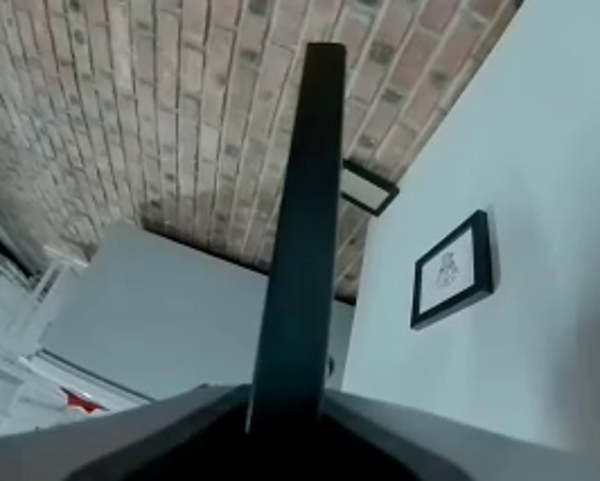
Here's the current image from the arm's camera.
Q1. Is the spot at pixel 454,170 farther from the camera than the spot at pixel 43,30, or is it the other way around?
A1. the spot at pixel 43,30

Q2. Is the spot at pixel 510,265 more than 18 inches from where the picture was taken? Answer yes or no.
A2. no

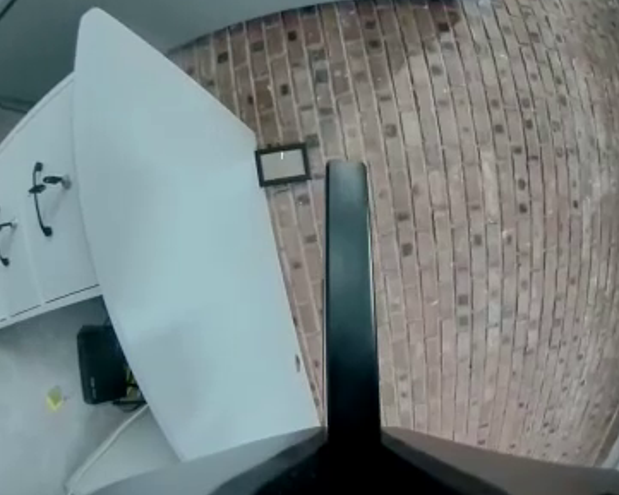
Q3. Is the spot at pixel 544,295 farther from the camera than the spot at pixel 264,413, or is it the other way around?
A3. the spot at pixel 544,295

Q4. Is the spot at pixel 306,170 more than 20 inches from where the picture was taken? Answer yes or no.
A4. yes

